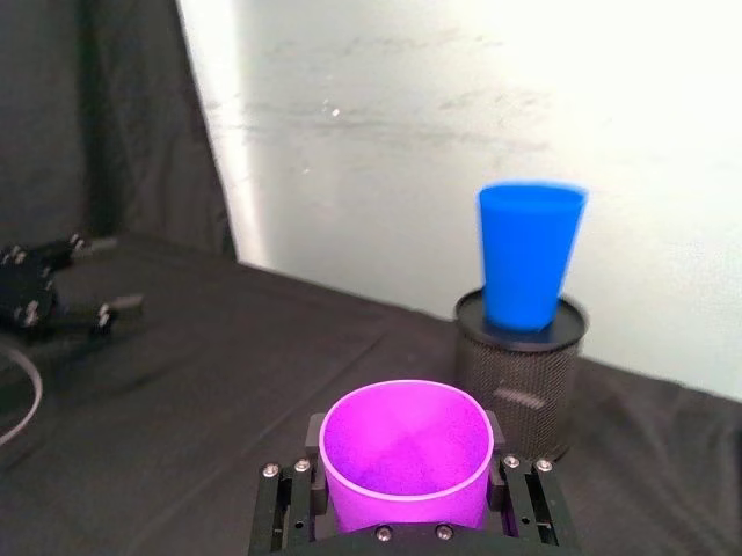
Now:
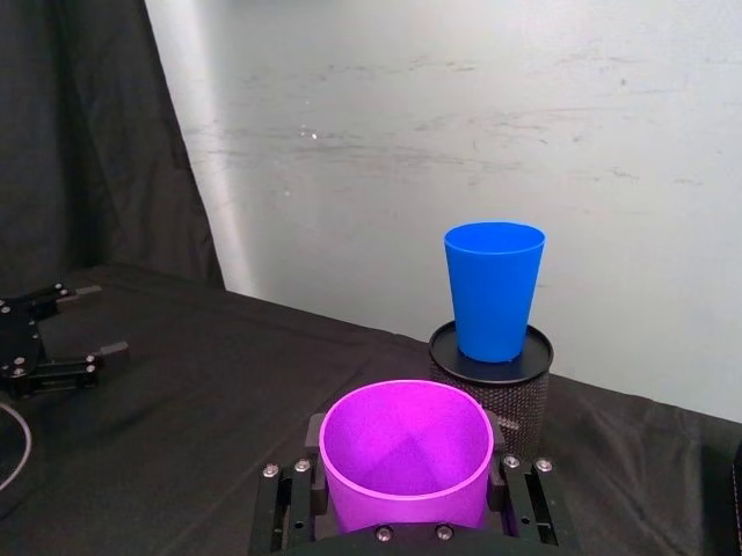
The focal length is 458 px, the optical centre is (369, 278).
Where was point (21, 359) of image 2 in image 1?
[35, 303]
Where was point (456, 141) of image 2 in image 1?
[482, 119]
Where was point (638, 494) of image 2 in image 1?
[669, 476]
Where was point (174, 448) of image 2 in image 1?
[184, 410]
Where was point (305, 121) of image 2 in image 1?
[327, 96]
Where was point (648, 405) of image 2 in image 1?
[679, 390]
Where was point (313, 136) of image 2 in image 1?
[335, 112]
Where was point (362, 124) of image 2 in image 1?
[385, 100]
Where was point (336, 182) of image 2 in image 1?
[356, 160]
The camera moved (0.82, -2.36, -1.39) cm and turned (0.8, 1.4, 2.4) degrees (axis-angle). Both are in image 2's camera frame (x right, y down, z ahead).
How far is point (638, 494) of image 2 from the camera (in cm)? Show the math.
Same point in image 1: (669, 476)
Lens distortion: small
With the camera's turn undone = (669, 476) rotated by (-0.8, -1.4, -2.4) degrees = (663, 468)
Disparity in y = 468 - 494 = -26 px
Pixels from centre = 468 - 278 = 190 px
Depth = (focal length · move down - pixels from centre · move ahead) / disparity = (458 · (-2.36) - 190 · (-1.39)) / (-26) = (-1080.88 - (-264.1)) / (-26) = -816.78 / (-26) = 31.4 cm
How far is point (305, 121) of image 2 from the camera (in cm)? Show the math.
Same point in image 1: (327, 96)
Lens distortion: small
With the camera's turn undone = (327, 96) rotated by (-0.8, -1.4, -2.4) degrees = (309, 105)
Disparity in y = 105 - 121 = -16 px
Pixels from centre = 105 - 278 = -173 px
Depth = (focal length · move down - pixels from centre · move ahead) / disparity = (458 · (-2.36) - (-173) · (-1.39)) / (-16) = (-1080.88 - 240.47) / (-16) = -1321.35 / (-16) = 82.6 cm
